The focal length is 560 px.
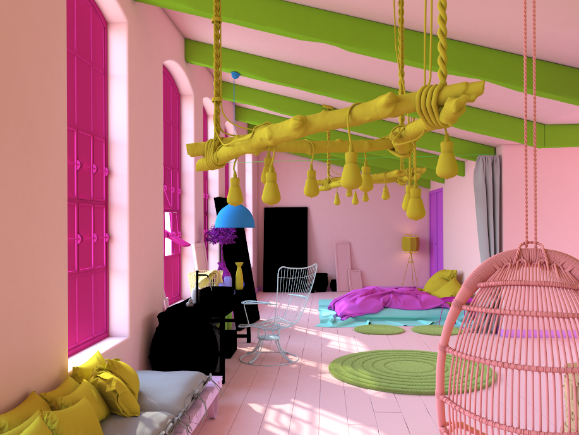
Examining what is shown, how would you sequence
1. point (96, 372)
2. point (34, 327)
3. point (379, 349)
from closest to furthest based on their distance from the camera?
point (34, 327), point (96, 372), point (379, 349)

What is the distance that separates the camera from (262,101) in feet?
30.1

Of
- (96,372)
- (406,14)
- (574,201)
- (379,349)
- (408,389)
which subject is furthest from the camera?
(574,201)

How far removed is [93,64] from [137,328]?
2.44 meters

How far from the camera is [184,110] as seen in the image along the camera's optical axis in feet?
25.4

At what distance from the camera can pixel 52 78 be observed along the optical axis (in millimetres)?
3676

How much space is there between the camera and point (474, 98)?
2366 mm

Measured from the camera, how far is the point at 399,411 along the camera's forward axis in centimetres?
513

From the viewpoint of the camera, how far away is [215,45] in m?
3.57

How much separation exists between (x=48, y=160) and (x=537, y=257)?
116 inches

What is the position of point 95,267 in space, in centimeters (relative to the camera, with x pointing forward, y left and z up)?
(484, 169, -44)

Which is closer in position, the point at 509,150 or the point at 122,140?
the point at 122,140

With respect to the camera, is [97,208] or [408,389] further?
[408,389]

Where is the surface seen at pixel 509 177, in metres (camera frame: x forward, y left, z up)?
(8.58, -3.35, 0.61)

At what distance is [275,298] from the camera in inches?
517

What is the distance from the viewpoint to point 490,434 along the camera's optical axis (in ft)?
15.0

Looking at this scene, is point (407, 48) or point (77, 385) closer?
point (77, 385)

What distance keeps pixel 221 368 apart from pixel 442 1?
464 centimetres

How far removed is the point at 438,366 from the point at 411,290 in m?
8.95

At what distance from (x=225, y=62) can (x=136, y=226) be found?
2863 millimetres

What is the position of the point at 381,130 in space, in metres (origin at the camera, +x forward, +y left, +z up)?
(9.03, -1.47, 1.39)

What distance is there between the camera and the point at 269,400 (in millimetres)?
5482

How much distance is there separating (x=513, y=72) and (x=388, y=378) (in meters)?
3.33
